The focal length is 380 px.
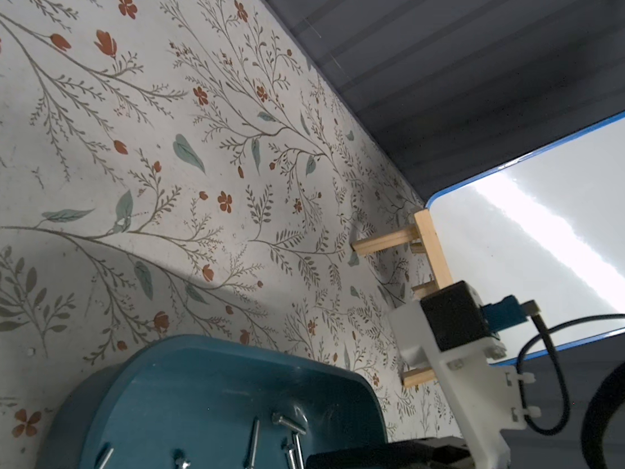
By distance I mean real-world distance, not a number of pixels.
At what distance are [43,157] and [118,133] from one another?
5.2 centimetres

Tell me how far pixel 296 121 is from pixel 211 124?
0.14m

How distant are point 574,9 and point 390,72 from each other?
0.616ft

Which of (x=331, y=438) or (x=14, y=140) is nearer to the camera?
(x=14, y=140)

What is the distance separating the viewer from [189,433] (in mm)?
206

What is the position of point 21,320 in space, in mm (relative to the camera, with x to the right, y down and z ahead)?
(-132, 36, 147)

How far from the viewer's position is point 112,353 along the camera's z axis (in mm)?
180

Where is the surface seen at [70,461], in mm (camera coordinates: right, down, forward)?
(-81, 72, 108)

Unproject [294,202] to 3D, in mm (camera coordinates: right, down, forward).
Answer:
(-20, -27, 377)

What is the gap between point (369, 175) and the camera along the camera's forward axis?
1.842 feet

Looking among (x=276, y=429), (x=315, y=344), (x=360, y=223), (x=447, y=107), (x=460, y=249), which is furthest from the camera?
(x=447, y=107)

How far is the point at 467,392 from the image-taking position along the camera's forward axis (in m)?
0.20

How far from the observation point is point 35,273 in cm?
15.7

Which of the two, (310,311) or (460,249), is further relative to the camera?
(460,249)

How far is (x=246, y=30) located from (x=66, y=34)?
19.9 centimetres

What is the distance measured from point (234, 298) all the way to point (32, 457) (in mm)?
157

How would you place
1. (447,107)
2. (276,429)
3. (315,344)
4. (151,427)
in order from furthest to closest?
(447,107) > (315,344) > (276,429) > (151,427)

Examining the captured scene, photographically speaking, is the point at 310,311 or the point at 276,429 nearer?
the point at 276,429

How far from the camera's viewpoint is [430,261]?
1.425ft

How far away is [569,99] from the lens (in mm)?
611

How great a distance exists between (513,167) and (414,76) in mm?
195

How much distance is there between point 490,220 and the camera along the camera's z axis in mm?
445

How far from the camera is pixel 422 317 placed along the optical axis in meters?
0.21
